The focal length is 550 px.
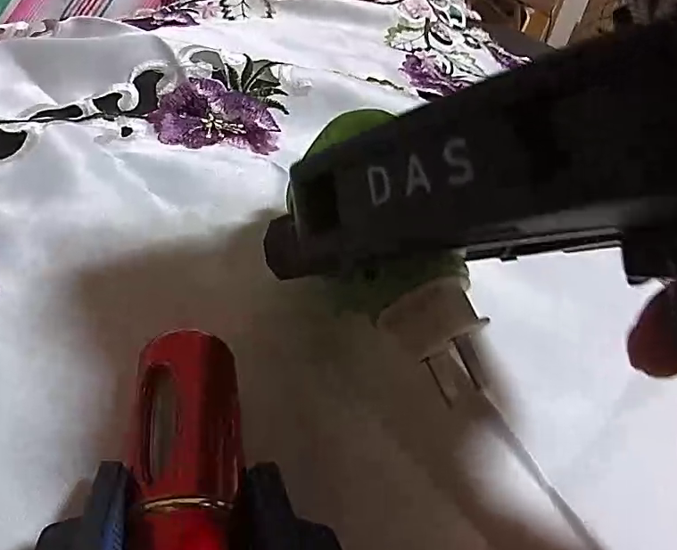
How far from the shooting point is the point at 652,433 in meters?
0.190

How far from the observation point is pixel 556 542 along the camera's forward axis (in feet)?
0.465

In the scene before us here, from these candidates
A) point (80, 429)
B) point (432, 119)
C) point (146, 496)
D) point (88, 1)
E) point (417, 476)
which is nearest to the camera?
point (432, 119)

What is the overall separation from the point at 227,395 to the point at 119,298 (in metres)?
0.056

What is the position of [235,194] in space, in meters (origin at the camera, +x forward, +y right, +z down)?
(0.206, -0.039, -0.031)

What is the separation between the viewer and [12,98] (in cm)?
21.0

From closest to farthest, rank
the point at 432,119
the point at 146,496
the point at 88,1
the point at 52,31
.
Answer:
the point at 432,119 → the point at 146,496 → the point at 52,31 → the point at 88,1

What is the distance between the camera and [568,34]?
6.843 ft

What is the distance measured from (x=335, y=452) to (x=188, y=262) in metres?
0.078

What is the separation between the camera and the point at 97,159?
0.651 ft

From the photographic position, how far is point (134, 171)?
0.657 ft

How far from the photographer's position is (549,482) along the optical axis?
0.515 feet

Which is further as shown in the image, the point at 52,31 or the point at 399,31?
the point at 399,31

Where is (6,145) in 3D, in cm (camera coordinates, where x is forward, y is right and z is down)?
(18.5, -12.8, -5.5)

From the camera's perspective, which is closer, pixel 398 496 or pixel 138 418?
pixel 138 418

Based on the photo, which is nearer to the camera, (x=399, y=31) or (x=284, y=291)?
(x=284, y=291)

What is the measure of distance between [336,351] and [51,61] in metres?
0.209

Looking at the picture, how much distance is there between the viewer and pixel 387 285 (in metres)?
0.151

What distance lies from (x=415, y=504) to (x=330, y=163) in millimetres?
95

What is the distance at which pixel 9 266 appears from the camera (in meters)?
0.148

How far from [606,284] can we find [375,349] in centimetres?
15.2

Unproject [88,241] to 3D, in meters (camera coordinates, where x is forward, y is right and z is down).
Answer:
(0.167, -0.081, -0.012)

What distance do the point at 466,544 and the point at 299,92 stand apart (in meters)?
0.210
